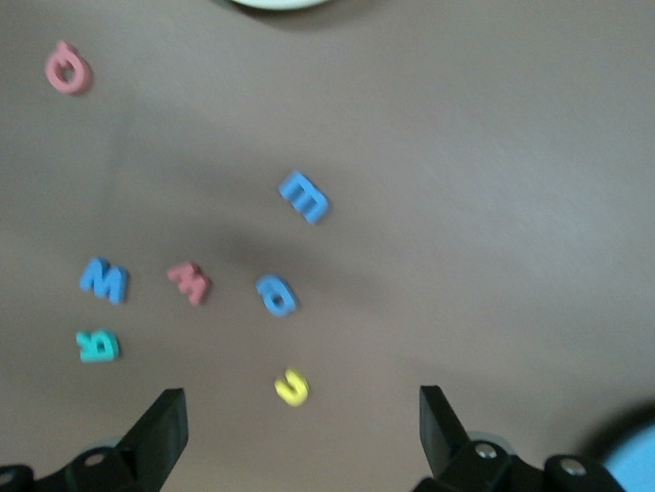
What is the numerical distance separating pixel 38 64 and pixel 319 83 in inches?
9.48

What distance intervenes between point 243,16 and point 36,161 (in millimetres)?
221

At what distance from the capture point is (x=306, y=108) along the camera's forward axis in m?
0.31

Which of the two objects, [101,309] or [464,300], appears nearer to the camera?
[464,300]

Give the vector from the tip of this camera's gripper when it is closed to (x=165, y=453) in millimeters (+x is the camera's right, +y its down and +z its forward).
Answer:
(-43, 8, -34)

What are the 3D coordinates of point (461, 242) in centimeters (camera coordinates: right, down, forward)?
(10.5, -0.4, 31.7)

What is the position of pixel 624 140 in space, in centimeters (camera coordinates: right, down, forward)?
(22.0, -7.9, 29.3)

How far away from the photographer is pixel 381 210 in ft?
1.05

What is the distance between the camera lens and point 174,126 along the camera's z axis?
0.33 meters

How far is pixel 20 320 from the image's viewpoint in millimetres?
373

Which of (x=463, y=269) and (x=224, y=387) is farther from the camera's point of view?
(x=224, y=387)

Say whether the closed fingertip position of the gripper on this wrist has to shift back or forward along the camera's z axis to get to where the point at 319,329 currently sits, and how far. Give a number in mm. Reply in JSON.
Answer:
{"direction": "forward", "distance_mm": 178}

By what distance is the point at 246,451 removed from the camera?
0.37 meters

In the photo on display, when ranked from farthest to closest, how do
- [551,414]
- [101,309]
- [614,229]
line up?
[101,309] → [551,414] → [614,229]

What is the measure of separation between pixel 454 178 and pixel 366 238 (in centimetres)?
8.3

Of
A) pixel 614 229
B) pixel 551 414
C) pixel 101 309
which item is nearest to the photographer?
pixel 614 229

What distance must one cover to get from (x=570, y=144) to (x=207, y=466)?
1.389 feet

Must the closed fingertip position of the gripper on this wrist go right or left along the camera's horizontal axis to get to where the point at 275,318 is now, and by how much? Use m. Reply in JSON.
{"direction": "left", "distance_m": 0.036}

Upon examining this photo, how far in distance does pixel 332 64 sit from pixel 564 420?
13.77 inches

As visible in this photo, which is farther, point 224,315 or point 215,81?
point 224,315

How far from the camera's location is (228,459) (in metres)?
0.37

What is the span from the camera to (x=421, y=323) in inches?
13.05

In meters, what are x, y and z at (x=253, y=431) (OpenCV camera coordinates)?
(-0.071, 0.170, 0.365)

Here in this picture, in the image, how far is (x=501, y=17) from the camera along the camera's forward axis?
288mm

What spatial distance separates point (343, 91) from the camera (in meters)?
0.31

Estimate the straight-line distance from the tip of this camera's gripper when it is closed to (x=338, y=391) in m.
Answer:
0.20

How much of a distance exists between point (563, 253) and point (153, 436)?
0.31 metres
